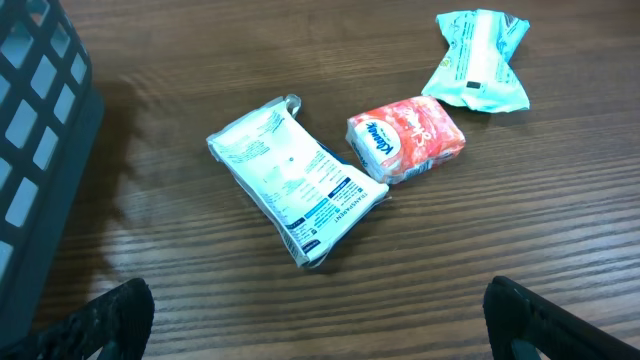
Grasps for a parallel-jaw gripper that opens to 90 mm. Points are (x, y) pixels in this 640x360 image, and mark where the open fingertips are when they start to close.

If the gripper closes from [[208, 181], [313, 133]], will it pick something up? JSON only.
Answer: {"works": true}

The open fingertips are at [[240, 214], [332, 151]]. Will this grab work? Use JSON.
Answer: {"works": true}

